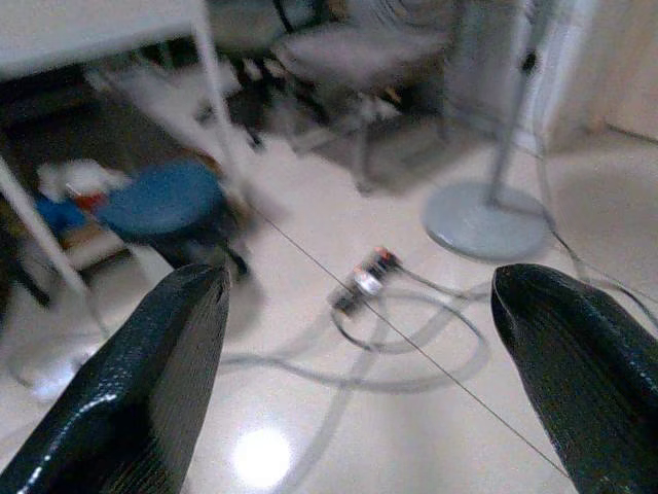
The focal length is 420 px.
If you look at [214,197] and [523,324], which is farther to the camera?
[214,197]

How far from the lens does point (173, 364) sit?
0.212ft

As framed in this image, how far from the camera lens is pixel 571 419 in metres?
0.07

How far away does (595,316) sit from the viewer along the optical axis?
2.73 inches

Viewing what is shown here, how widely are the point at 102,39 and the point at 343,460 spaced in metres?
1.00

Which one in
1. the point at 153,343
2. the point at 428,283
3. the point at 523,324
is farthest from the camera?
the point at 428,283

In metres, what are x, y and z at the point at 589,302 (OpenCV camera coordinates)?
(0.045, 0.010, 0.073)

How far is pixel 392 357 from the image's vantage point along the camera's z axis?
949mm

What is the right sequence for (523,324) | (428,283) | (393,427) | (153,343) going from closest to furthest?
(153,343) < (523,324) < (393,427) < (428,283)

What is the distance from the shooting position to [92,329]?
105.1cm

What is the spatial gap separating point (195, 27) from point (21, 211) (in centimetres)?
58.2

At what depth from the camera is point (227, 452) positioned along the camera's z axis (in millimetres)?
827

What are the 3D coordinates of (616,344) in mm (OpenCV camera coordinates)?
(44, 15, 63)

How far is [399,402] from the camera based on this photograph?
0.88 m

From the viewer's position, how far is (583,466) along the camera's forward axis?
72mm

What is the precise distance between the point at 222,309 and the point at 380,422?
2.757ft

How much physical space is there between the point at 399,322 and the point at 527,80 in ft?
2.08

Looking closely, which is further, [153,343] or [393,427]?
[393,427]

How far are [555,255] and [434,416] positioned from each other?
58.8 centimetres

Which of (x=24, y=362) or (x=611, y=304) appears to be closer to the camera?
(x=611, y=304)

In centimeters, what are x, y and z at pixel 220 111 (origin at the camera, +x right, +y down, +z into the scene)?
(-29.3, -35.1, 112.2)

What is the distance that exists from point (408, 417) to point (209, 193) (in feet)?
2.08

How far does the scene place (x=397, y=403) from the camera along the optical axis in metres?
0.88
